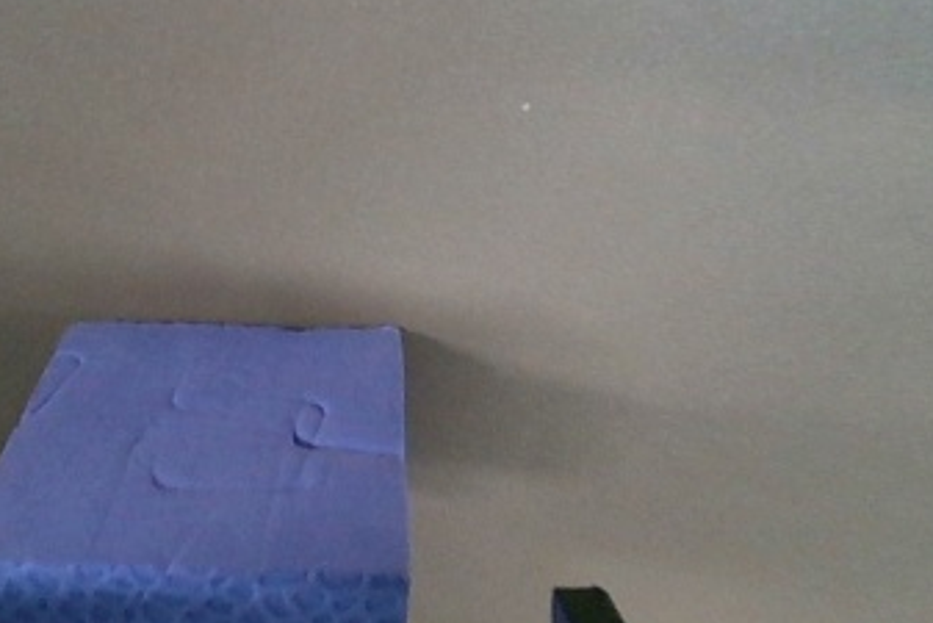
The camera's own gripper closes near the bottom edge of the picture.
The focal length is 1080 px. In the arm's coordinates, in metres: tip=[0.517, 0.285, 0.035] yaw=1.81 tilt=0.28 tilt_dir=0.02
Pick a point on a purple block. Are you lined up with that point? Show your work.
Purple block: pixel (178, 569)
Spot straight below the gripper: (241, 604)
Offset right in the picture ≈ -0.005 m
Offset up in the picture ≈ 0.028 m
Picture right, in the arm's axes = (cos(yaw), sin(yaw)) = (cos(1.81), sin(1.81)) = (-0.237, 0.972)
Picture up, in the arm's axes = (-sin(yaw), cos(yaw)) = (-0.972, -0.237)
Move = offset right × picture right + offset up × picture up = -0.005 × (-0.237, 0.972) + 0.028 × (-0.972, -0.237) = (-0.026, -0.011) m
Target = tip + move = (0.517, 0.285) + (-0.026, -0.011) = (0.491, 0.274) m
Distance to move = √((-0.026)² + (-0.011)²) = 0.028 m
Lined up (within 0.02 m)? 0.028 ≥ 0.02, so no
